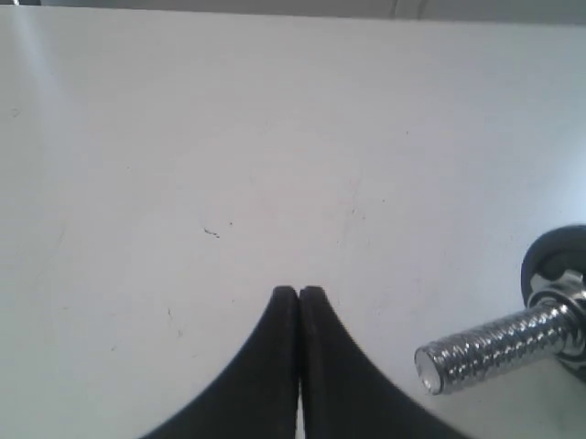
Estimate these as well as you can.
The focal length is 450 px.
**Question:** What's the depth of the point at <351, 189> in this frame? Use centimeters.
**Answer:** 36.5

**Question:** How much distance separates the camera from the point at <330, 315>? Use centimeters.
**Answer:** 9.6

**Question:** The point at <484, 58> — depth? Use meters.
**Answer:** 0.613

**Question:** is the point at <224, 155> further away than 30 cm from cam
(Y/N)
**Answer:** Y

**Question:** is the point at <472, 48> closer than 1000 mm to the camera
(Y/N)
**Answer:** Y

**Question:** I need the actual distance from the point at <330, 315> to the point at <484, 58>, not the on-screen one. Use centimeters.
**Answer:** 61.3

